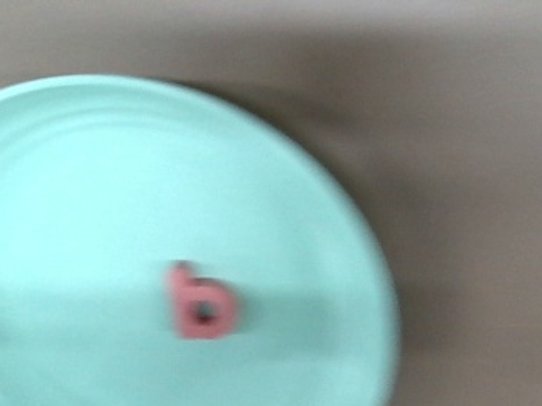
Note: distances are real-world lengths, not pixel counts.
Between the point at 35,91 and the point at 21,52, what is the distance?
2.7 cm

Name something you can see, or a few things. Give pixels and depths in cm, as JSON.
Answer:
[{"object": "green plate", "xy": [28, 251], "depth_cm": 23.9}]

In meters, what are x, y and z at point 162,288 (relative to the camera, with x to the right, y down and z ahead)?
(-0.043, 0.034, 0.239)

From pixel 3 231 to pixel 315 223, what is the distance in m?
0.121

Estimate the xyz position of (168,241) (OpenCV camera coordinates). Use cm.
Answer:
(-3.9, 1.5, 23.2)

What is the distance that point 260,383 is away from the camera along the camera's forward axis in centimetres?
24.7

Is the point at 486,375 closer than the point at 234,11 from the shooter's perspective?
No

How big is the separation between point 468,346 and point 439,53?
0.118 meters

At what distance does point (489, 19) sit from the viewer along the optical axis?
0.201 m

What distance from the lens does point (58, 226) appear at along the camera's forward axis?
235 mm

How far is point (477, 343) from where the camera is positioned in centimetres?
24.1

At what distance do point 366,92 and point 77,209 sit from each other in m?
0.116

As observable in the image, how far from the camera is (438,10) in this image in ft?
0.662

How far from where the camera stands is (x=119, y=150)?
0.221 m

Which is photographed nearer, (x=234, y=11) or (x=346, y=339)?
(x=234, y=11)

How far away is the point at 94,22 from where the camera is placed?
0.704 ft

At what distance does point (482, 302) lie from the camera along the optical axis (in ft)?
0.770
